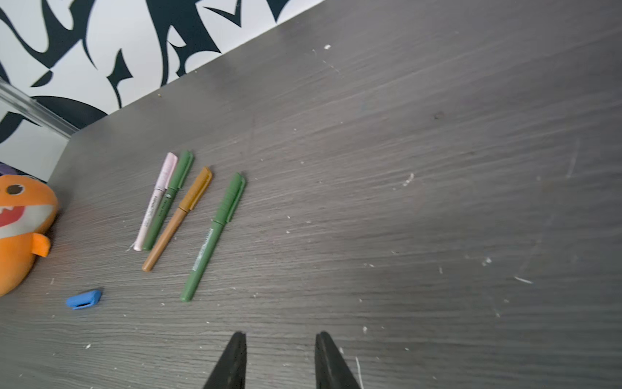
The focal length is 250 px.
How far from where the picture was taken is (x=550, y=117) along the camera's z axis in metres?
0.194

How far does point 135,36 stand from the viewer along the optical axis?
44.8cm

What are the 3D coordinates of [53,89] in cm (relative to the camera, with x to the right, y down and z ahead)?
(-62.6, -24.1, 53.1)

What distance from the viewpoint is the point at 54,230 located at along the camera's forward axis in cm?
41.4

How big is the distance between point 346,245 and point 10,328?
0.560 meters

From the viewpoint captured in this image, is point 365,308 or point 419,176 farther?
point 419,176

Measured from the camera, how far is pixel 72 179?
48.1cm

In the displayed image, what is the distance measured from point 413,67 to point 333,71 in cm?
8.9

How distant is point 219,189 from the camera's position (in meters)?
0.288

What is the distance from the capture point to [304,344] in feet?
0.588

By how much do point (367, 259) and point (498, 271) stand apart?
3.03 inches

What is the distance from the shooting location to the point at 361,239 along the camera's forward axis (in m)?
0.200

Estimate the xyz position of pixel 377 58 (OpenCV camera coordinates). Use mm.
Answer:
(72, -141, 286)

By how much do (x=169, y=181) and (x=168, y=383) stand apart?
0.758ft

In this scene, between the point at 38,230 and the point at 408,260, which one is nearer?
the point at 408,260

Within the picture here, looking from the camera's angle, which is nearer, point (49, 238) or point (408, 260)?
point (408, 260)

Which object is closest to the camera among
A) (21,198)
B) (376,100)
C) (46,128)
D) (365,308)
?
(365,308)

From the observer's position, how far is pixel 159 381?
0.675 ft

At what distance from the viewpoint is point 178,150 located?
0.362 meters

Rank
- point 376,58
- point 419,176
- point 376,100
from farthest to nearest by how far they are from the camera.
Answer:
1. point 376,58
2. point 376,100
3. point 419,176

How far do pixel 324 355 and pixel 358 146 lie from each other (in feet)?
0.629

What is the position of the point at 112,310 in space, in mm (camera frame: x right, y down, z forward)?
(-242, 133, 267)

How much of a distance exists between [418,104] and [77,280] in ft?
1.605
